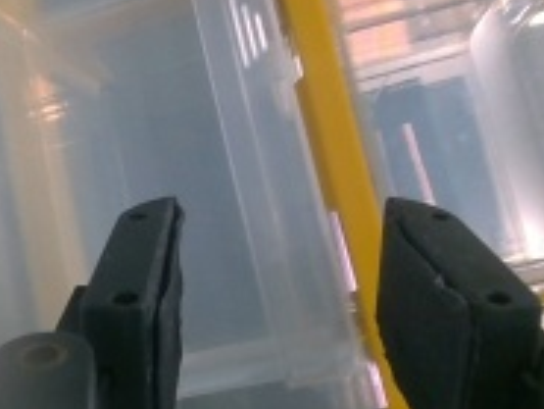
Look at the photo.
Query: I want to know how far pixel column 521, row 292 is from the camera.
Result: It's about 7.6 centimeters away.
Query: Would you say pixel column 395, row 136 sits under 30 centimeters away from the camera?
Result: yes
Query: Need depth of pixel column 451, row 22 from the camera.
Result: Pixel column 451, row 22 sits about 20.7 centimeters away.
